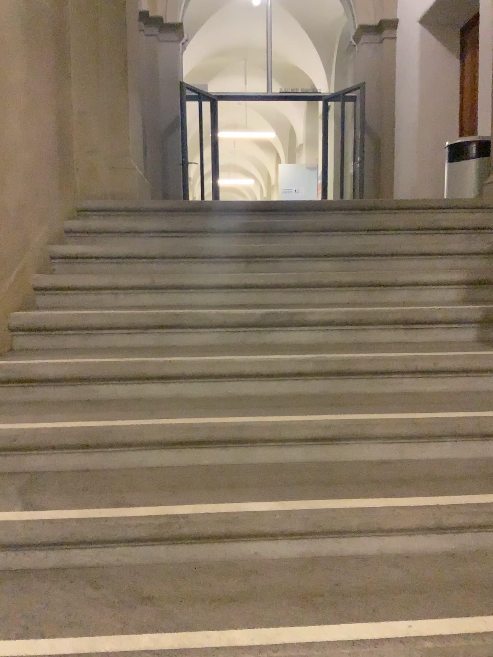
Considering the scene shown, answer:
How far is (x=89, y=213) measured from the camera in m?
3.30

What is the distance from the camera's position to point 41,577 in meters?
1.43

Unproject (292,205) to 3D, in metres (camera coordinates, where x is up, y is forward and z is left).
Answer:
(0.73, 3.46, -0.30)

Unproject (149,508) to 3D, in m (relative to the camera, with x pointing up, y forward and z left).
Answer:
(-0.51, 1.51, 0.27)

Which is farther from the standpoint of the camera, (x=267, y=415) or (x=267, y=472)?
(x=267, y=415)

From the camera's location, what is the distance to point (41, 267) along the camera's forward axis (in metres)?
2.69

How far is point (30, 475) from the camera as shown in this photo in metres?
1.72

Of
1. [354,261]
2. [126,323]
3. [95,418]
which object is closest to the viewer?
[95,418]

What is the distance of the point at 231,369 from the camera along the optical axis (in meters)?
2.14

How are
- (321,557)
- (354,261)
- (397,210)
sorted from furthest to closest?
(397,210) > (354,261) > (321,557)

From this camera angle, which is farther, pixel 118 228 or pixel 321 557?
pixel 118 228

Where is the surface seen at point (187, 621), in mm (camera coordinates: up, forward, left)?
(-691, 1263, 134)

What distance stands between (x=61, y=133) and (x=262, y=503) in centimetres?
249

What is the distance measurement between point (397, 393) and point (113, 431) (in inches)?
40.4

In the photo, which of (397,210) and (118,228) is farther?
(397,210)

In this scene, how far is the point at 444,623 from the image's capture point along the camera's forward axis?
1.24 metres

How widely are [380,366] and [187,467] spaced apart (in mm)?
868

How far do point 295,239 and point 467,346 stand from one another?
4.06 feet

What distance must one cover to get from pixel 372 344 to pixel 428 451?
617 millimetres

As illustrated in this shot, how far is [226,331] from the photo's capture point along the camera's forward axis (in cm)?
237

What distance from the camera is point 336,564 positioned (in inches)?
58.0

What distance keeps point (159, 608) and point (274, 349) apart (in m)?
1.16

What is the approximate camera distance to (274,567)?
4.82 feet
